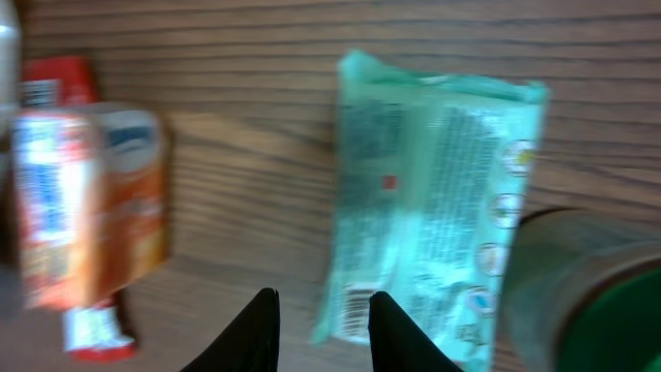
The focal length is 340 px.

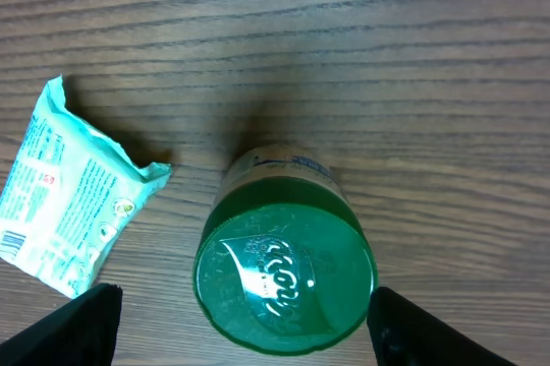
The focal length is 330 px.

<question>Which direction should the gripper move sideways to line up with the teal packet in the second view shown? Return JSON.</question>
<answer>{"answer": "left"}</answer>
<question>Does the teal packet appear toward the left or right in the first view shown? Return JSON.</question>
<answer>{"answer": "right"}</answer>
